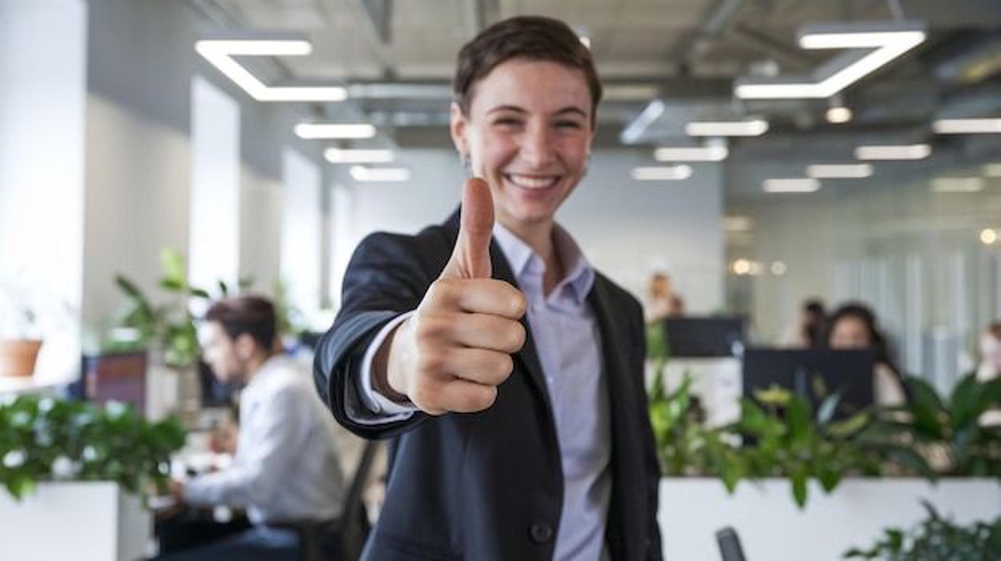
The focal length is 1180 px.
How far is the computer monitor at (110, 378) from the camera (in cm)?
486.3
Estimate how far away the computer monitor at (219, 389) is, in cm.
651.4
